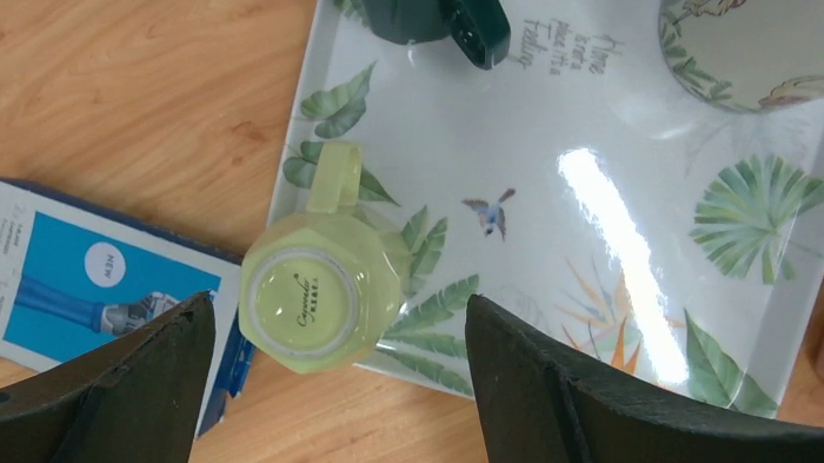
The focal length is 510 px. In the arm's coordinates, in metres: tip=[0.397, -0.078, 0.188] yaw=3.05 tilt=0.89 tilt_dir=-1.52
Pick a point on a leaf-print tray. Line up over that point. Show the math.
Leaf-print tray: at (603, 202)
Going straight down, the gripper lands at: (365, 282)
Error right in the image ≈ 0.127 m
Error up in the image ≈ 0.041 m
Image right, in the arm's axes = (cos(yaw), sin(yaw)) = (cos(3.05), sin(3.05)) = (-0.996, 0.091)
Image up, in the arm's axes = (-sin(yaw), cos(yaw)) = (-0.091, -0.996)
Move = error right × image right + error up × image up = 0.127 × (-0.996, 0.091) + 0.041 × (-0.091, -0.996) = (-0.130, -0.029) m
Target = tip + move = (0.397, -0.078) + (-0.130, -0.029) = (0.267, -0.107) m
Length of the move = √((-0.130)² + (-0.029)²) = 0.133 m
Already lined up (within 0.02 m)? 0.133 ≥ 0.02, so no
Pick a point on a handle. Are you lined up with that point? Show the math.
Handle: at (474, 14)
Going straight down, the gripper lands at: (365, 282)
Error right in the image ≈ 0.046 m
Error up in the image ≈ 0.126 m
Image right, in the arm's axes = (cos(yaw), sin(yaw)) = (cos(3.05), sin(3.05)) = (-0.996, 0.091)
Image up, in the arm's axes = (-sin(yaw), cos(yaw)) = (-0.091, -0.996)
Move = error right × image right + error up × image up = 0.046 × (-0.996, 0.091) + 0.126 × (-0.091, -0.996) = (-0.057, -0.121) m
Target = tip + move = (0.397, -0.078) + (-0.057, -0.121) = (0.340, -0.199) m
Length of the move = √((-0.057)² + (-0.121)²) = 0.134 m
Lined up (within 0.02 m)? 0.134 ≥ 0.02, so no
